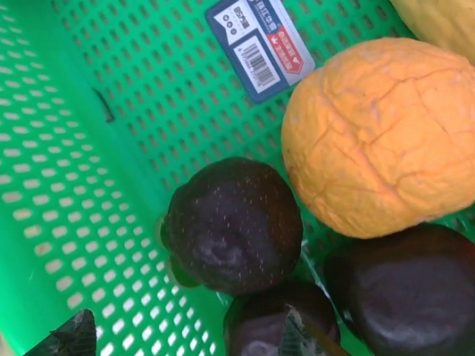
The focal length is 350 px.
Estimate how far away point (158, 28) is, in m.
0.185
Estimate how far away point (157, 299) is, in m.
0.166
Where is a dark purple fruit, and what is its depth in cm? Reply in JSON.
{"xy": [255, 317], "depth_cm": 15.0}
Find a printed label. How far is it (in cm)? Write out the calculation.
Location: (265, 49)
Endpoints: (228, 58), (292, 23)
Size in pixels = √((292 - 228)² + (58 - 23)²) = 73 px
Actual size ≈ 3.4 cm
Depth = focal length · actual size / size in pixels = 350 · 3.4 / 73 = 16.3 cm
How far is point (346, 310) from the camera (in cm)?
14.6
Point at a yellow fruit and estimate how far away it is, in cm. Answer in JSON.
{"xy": [379, 125], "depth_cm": 11.2}
